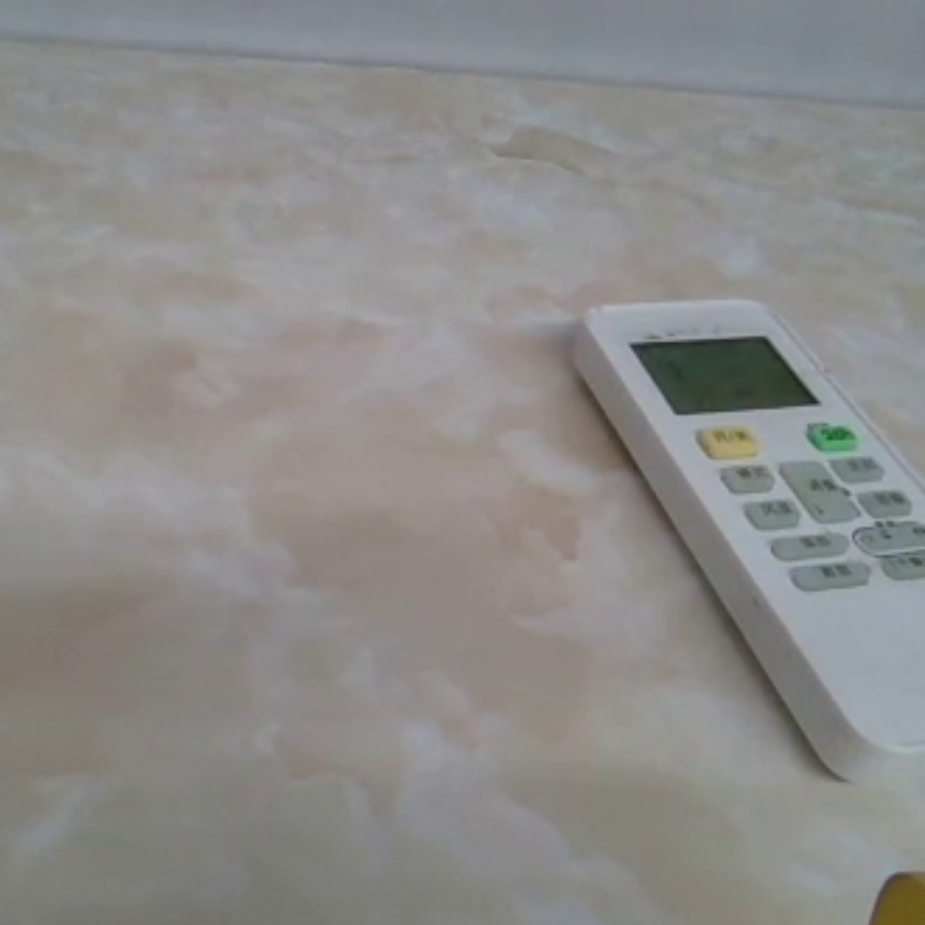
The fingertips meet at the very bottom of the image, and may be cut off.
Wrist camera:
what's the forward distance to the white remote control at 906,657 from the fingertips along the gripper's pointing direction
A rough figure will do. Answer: Approximately 4in.
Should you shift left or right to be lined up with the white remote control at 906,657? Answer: Right.
